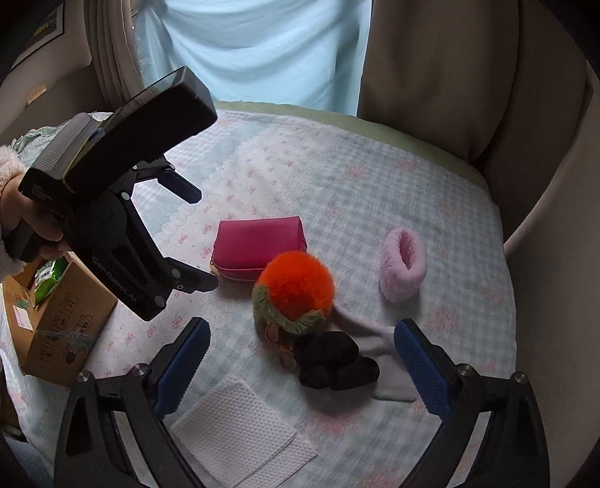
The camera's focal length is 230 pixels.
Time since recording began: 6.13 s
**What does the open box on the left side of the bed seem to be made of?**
Brown cardboard

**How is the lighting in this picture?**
The room is fairly dim, with soft daylight coming through the light blue curtain at the back.

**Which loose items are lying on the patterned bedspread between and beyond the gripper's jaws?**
A dark pink pouch, a fluffy orange ball-like item with green, a black bundle, a grey cloth, a fuzzy pink item and a white textured cloth

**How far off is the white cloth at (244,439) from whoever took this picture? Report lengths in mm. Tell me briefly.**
About 158mm from the camera.

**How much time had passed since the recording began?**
6.13 s

